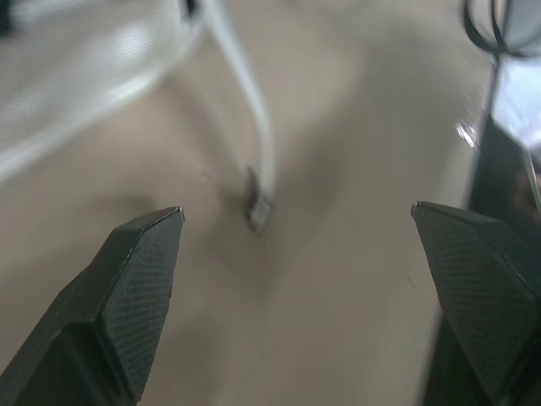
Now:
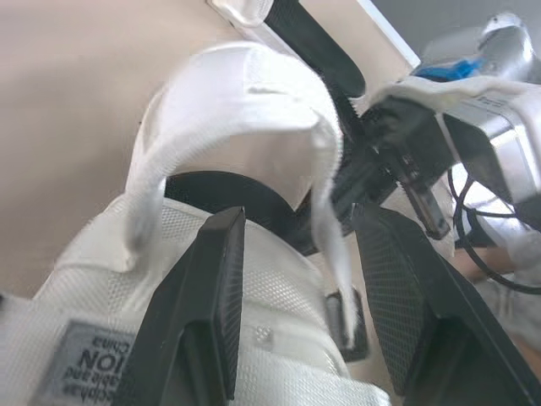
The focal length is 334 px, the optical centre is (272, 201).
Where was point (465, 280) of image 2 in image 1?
on the gripper
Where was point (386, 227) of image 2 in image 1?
on the gripper
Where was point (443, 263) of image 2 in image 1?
on the gripper
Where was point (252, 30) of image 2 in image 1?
out of view
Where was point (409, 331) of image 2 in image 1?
on the gripper
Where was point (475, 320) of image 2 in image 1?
on the gripper
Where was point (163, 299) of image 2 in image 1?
on the gripper
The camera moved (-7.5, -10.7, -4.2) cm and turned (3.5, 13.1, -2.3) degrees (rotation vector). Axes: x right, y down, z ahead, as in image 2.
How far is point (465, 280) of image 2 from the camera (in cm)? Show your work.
Same point in image 1: it moves with the camera, so can't triangulate
Depth ~ 6.4 cm
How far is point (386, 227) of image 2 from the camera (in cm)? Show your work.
Same point in image 1: it moves with the camera, so can't triangulate
Depth ~ 7.9 cm
